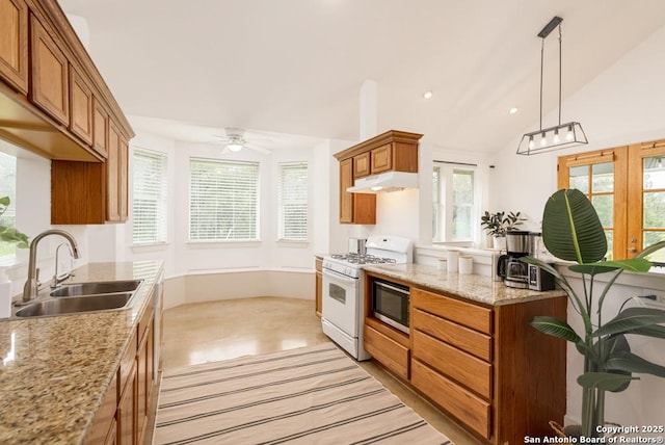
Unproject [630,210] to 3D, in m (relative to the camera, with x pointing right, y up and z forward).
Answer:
(4.02, 0.16, 4.33)

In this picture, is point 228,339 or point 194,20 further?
point 228,339

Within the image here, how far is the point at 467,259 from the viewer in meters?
2.67

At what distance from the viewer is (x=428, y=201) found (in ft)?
11.1

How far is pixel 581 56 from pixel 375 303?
424cm

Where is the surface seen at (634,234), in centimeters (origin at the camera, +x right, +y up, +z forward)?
(403, -16, 429)

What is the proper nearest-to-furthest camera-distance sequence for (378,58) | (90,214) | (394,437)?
(394,437), (90,214), (378,58)

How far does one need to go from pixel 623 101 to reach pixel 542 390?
4.51 metres

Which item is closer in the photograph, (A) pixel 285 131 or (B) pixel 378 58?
(B) pixel 378 58

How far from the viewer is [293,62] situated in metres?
3.46

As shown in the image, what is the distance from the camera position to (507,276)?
220 centimetres

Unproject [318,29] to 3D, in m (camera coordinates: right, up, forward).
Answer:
(-0.14, 1.86, 3.10)

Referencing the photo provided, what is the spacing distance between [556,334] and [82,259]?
3.81 m

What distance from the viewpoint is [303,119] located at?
173 inches

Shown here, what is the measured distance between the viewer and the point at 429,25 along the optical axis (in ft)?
10.5

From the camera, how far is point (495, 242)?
19.3 ft

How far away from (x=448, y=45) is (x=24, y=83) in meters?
3.62

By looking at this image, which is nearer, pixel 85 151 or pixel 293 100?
pixel 85 151

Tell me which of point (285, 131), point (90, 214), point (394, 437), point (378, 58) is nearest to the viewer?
point (394, 437)

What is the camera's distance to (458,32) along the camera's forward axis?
3359mm

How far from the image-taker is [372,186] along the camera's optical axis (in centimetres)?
333

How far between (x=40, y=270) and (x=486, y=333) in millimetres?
2745

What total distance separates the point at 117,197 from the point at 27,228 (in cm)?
67
